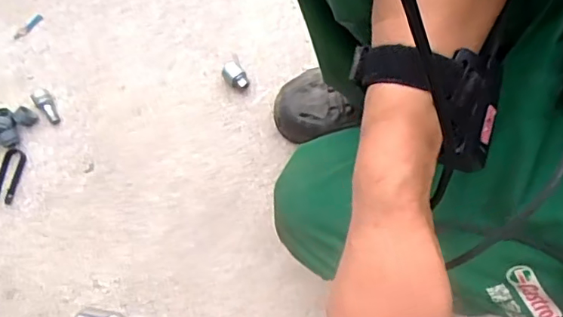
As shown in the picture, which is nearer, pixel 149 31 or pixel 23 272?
pixel 23 272

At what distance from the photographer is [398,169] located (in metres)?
0.279

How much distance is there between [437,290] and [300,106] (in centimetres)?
46.8

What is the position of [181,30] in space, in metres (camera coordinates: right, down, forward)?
(-0.145, -0.186, 0.815)

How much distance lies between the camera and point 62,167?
2.511ft

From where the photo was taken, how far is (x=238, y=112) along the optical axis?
781mm

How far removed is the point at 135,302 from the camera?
0.716m

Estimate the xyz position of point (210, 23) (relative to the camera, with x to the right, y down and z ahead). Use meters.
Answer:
(-0.102, -0.196, 0.813)

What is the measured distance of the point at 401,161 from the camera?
0.280m

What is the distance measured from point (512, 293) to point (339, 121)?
1.089 feet

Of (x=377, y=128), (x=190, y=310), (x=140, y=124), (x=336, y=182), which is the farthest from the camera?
(x=140, y=124)

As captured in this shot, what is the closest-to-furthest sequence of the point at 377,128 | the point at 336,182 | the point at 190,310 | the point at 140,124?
the point at 377,128 → the point at 336,182 → the point at 190,310 → the point at 140,124

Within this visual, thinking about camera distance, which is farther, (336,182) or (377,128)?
(336,182)

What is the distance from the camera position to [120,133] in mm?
781

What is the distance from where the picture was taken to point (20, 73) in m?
0.805

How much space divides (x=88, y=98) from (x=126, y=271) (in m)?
0.252

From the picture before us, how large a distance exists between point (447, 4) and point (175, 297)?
1.816 ft

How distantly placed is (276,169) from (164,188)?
0.503 feet

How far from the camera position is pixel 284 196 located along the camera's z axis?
55.3cm

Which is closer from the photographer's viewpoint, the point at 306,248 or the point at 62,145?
the point at 306,248

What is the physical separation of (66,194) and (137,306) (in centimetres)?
18.3

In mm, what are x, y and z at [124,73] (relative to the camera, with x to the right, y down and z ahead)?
(-223, -121, 802)

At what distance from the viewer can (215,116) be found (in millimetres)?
779
